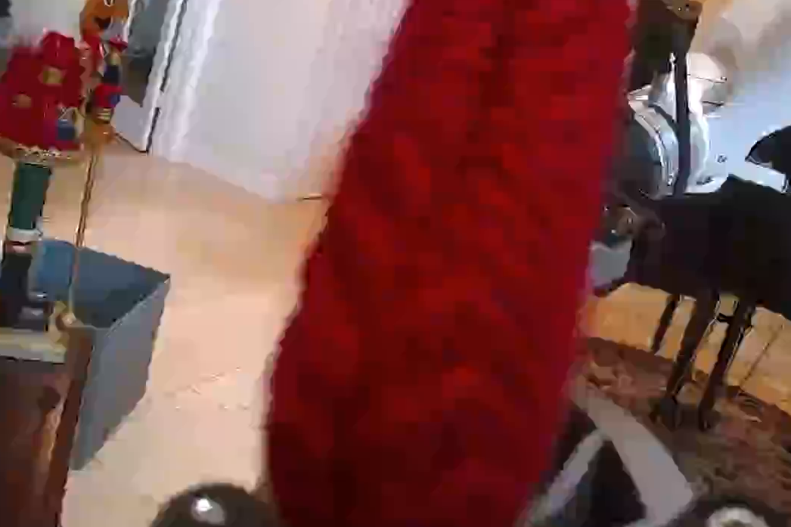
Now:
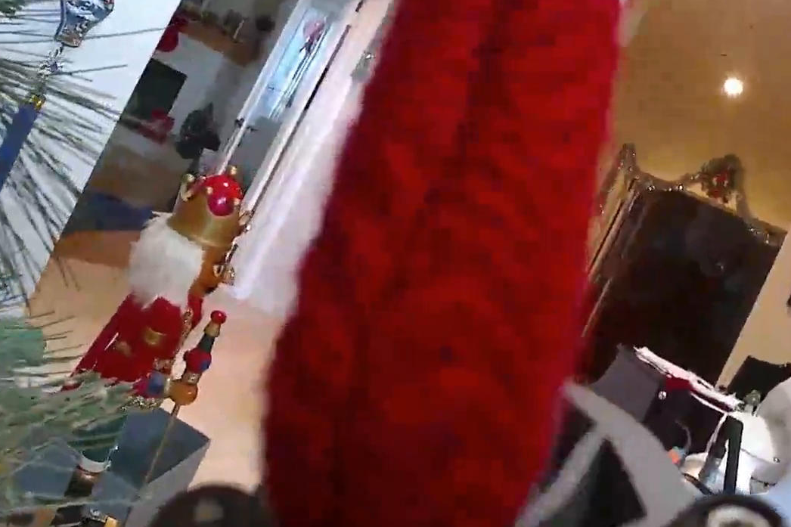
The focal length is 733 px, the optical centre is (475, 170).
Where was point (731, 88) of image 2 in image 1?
out of view
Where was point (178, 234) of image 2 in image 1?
out of view
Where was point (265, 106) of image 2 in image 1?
out of view
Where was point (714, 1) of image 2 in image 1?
out of view
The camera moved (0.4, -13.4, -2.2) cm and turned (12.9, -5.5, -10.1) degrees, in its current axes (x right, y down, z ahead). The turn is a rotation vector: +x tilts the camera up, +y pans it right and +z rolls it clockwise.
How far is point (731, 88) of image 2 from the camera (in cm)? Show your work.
In image 1: out of view, so can't triangulate
Depth ≈ 500.5 cm
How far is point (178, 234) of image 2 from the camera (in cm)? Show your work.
In image 1: out of view, so can't triangulate
Depth ≈ 60.3 cm
